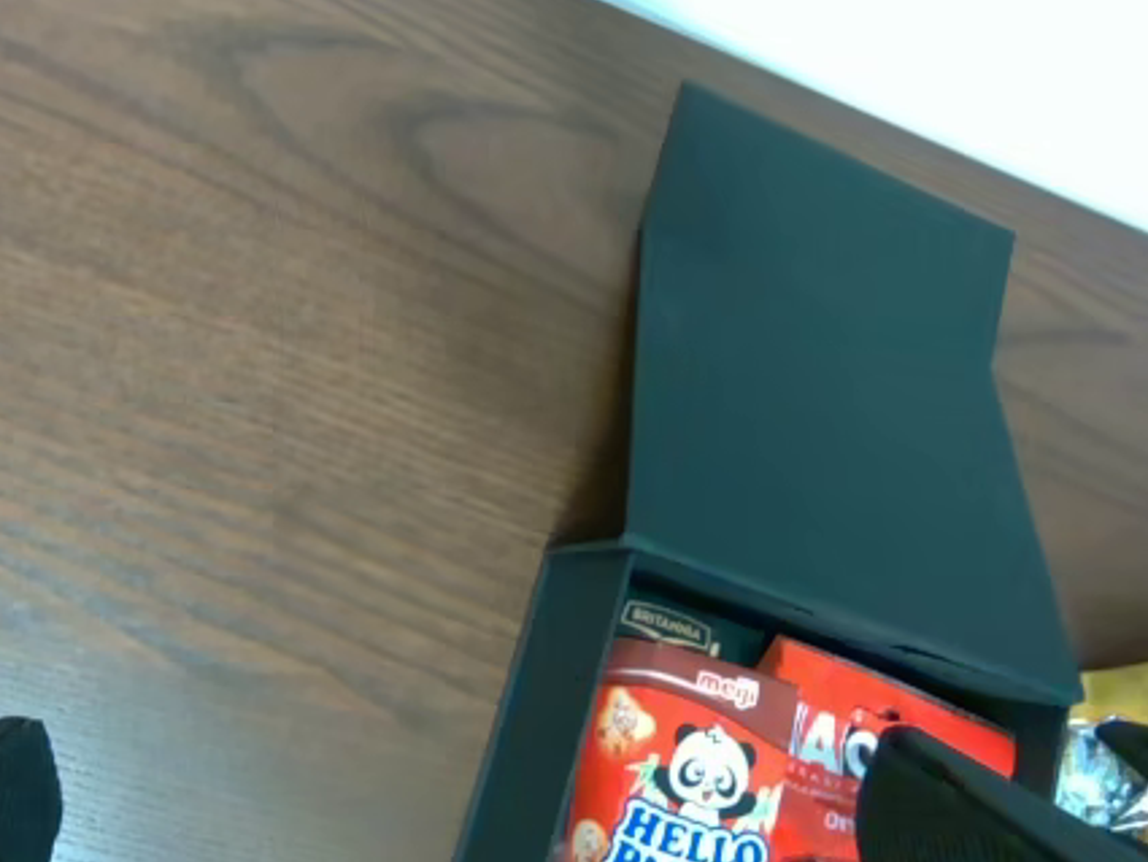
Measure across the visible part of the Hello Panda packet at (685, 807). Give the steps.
Actual size ~ 7.0 cm
Edge pixels: (575, 787), (774, 824)
Apparent size = sqrt((774 - 575)**2 + (824 - 787)**2) = 202 px
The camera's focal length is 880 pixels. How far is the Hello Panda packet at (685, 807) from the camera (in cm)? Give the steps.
Distance from the camera = focal length * actual size / apparent size = 880 * 7.0 / 202 = 30.5 cm
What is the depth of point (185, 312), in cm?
36.1
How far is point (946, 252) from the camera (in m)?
0.450
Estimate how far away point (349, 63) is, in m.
0.392
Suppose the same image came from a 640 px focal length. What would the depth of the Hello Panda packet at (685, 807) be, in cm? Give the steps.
Distance from the camera = focal length * actual size / apparent size = 640 * 7.0 / 202 = 22.2 cm
